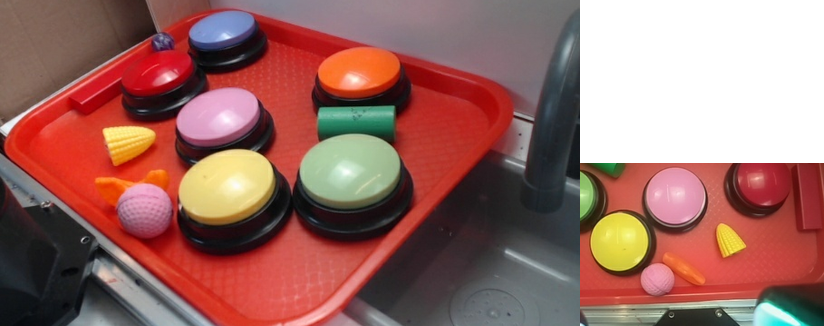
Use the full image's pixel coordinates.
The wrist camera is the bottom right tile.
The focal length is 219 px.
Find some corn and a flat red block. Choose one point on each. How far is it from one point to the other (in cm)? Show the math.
Corn: at (730, 240), depth: about 27.6 cm
Flat red block: at (808, 197), depth: about 28.4 cm
Difference across the image: about 12.3 cm
Depth difference = 28.4 - 27.6 = 0.8 cm
Total distance = sqrt(difference across the image^2 + depth difference^2) = sqrt(12.3^2 + 0.8^2) = 12.3 cm
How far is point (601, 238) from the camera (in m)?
0.254
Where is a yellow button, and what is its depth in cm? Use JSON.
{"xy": [621, 241], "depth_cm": 25.3}
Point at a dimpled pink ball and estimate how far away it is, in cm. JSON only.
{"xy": [657, 279], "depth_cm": 25.7}
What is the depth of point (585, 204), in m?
0.259
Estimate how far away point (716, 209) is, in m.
0.294
